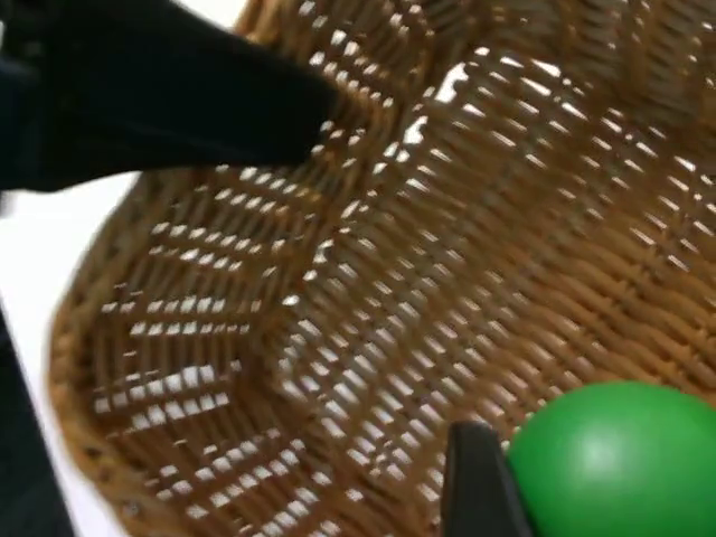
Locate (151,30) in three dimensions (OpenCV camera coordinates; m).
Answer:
(-0.042, -0.052, 0.140)

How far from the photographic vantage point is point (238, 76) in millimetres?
161

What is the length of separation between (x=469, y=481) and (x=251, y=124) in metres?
0.109

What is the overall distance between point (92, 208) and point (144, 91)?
13.04 inches

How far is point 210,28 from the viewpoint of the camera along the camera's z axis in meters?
0.152

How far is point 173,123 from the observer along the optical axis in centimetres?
15.4

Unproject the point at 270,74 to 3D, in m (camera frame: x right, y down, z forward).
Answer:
(-0.021, -0.052, 0.168)

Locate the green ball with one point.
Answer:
(622, 463)

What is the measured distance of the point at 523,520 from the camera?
0.088 m

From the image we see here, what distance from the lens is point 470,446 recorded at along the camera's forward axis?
0.348ft

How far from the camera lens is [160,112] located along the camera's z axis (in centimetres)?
15.0

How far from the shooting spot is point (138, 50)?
14.0 cm

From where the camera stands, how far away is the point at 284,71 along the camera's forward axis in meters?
0.172
